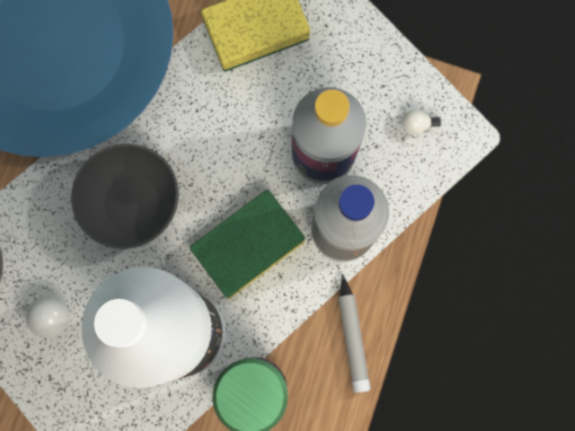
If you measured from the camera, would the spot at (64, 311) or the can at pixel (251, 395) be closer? can at pixel (251, 395)
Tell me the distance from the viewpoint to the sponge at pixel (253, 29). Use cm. 81.5
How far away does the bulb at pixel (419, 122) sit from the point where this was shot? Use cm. 79.9
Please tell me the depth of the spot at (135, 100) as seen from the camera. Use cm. 81.2
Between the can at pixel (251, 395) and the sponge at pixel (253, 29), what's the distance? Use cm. 39.0
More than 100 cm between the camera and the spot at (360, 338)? no
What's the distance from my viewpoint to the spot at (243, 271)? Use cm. 77.3
